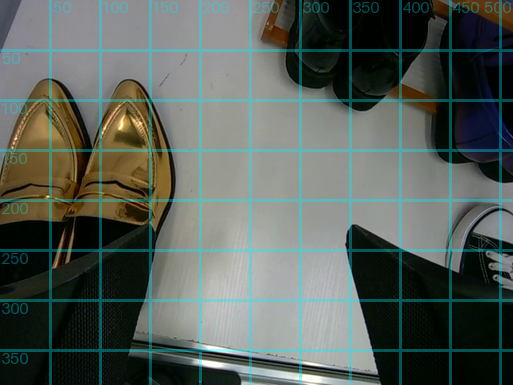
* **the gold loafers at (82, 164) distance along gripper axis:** 0.18 m
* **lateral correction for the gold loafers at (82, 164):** 0.20 m to the left
